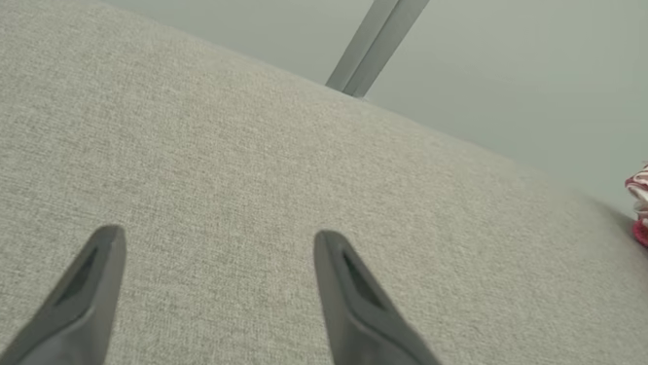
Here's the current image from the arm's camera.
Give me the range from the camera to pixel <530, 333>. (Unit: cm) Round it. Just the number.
26
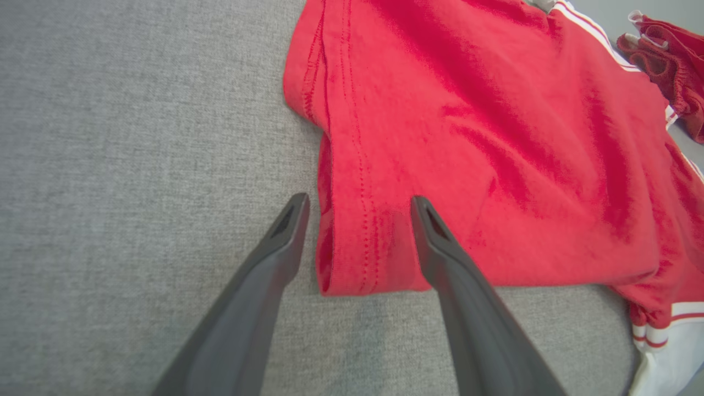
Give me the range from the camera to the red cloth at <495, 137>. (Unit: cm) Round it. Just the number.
16
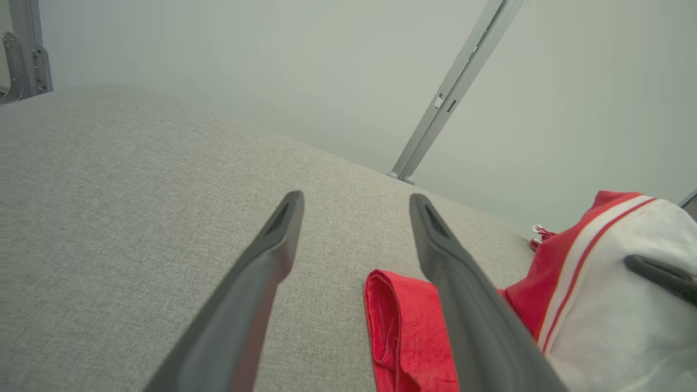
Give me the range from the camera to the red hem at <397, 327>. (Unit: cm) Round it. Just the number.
21
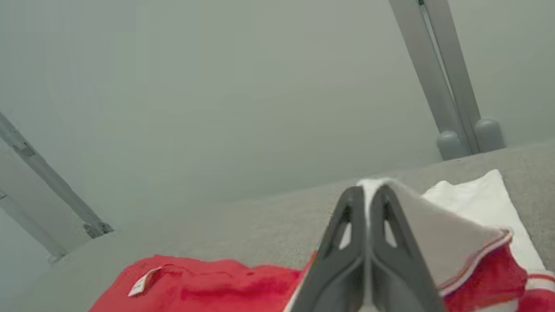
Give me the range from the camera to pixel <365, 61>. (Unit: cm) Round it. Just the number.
58
